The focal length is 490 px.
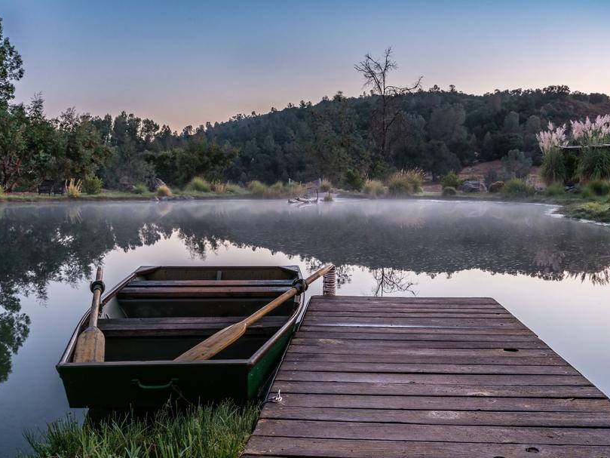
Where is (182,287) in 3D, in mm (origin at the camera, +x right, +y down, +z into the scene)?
(-939, 450, 3770)

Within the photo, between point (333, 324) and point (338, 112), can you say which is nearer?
point (333, 324)

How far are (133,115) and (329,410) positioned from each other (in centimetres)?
4251

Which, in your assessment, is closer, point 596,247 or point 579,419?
point 579,419

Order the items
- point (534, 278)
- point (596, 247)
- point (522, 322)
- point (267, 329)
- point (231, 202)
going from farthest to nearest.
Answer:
1. point (231, 202)
2. point (596, 247)
3. point (534, 278)
4. point (522, 322)
5. point (267, 329)

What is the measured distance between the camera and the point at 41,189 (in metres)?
21.5

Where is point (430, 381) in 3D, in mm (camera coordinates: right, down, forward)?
(601, 727, 2300)

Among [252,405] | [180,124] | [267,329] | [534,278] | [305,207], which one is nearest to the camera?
[252,405]

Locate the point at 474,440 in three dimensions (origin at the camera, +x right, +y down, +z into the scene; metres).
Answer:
(0.62, 0.77, 1.75)

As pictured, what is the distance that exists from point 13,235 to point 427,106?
39.4 meters

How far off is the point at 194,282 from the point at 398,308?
1621 mm

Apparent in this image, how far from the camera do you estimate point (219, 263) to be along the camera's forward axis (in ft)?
21.1

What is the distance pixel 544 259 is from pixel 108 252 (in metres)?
6.40

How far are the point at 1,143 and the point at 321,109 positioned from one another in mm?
28875

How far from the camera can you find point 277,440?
1.79 metres

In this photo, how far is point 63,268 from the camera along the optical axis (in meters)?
6.36

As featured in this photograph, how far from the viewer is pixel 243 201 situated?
20399 millimetres

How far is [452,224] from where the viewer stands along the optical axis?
10.8 meters

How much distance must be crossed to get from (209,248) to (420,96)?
139 ft

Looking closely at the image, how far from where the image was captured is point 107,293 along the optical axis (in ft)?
11.4

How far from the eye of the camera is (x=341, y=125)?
3108cm

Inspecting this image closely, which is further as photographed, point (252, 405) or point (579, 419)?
point (252, 405)

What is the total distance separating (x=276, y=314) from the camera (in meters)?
3.69
